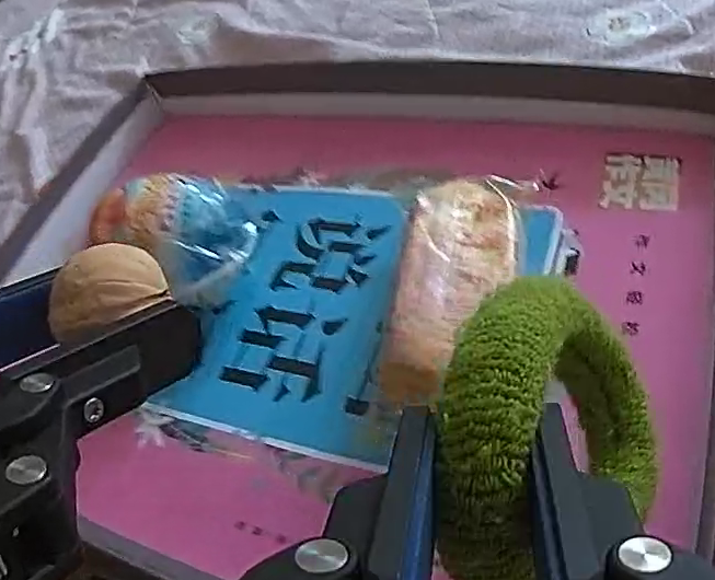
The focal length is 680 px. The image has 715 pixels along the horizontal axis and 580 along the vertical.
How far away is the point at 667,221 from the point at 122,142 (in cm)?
27.4

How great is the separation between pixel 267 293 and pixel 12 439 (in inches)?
6.22

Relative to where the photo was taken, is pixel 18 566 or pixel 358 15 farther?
pixel 358 15

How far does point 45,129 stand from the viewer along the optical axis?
407mm

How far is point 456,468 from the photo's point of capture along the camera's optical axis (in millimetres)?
102

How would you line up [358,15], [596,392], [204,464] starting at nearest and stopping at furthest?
[596,392], [204,464], [358,15]

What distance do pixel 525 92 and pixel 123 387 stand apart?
210 mm

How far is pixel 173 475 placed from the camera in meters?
0.218

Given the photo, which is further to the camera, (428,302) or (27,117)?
(27,117)

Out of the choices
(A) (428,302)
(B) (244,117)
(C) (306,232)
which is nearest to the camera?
(A) (428,302)

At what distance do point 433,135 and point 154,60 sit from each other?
0.753ft

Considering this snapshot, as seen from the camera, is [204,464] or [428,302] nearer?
[428,302]

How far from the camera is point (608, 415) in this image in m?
0.143

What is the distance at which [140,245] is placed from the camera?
0.231 m

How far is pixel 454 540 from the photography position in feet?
0.337

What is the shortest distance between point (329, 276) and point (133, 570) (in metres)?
0.130

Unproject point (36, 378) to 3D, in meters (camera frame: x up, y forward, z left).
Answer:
(-0.017, 0.118, 0.062)

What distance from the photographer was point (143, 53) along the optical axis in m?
0.430

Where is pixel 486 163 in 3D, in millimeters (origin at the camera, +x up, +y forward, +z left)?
(52, 271, -53)

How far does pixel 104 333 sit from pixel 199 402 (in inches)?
3.97

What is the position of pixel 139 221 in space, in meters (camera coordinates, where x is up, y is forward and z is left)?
(0.023, 0.231, 0.078)

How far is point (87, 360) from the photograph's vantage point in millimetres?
133

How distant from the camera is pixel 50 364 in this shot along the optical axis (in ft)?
0.413
